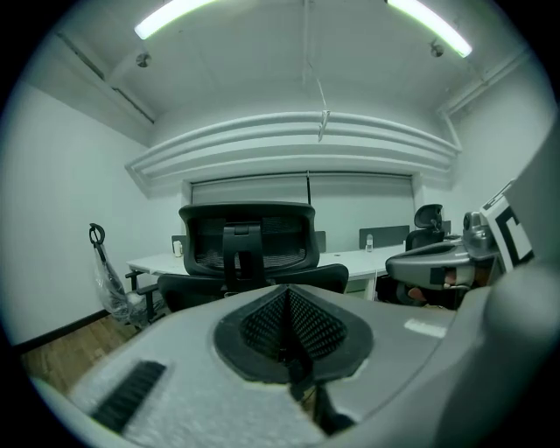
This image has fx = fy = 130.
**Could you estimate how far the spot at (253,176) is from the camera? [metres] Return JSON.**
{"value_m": 1.69}

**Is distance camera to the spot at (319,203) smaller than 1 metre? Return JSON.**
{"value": false}

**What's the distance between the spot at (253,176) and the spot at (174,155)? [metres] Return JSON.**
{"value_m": 1.04}

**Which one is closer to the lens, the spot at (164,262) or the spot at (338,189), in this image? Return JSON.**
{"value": "spot at (164,262)"}

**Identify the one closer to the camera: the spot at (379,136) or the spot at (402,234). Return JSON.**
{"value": "spot at (379,136)"}

